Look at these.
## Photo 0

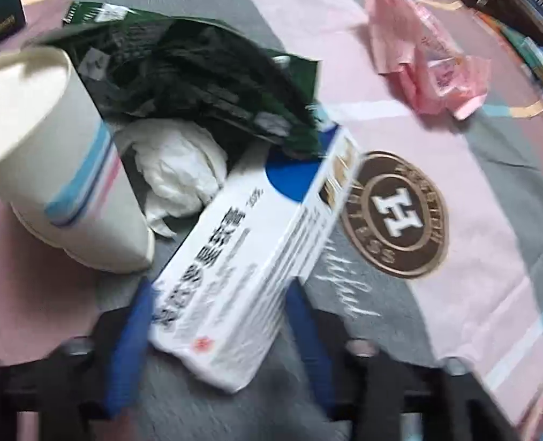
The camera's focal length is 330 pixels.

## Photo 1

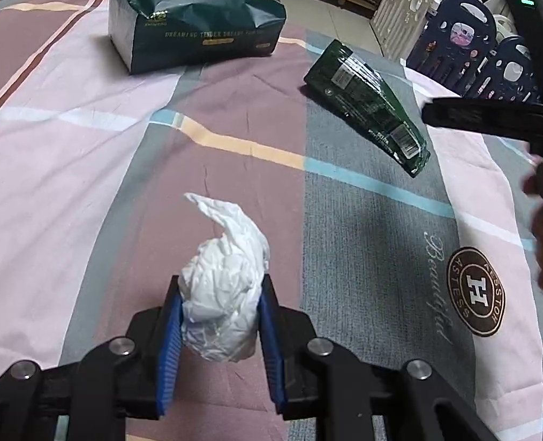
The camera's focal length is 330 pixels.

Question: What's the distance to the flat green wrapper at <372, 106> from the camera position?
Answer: about 274 mm

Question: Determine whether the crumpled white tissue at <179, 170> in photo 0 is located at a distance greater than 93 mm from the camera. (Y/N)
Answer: Y

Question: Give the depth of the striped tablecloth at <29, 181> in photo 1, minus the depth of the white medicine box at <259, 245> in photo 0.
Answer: 38 mm

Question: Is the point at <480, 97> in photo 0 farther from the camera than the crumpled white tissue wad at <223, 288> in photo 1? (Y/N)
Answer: Y

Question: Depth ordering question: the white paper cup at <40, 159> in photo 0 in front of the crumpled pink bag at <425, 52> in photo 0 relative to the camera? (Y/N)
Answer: Y

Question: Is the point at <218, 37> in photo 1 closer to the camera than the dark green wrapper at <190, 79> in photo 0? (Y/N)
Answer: N

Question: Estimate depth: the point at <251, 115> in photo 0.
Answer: about 126 mm

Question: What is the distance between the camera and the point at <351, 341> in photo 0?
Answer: about 86 mm

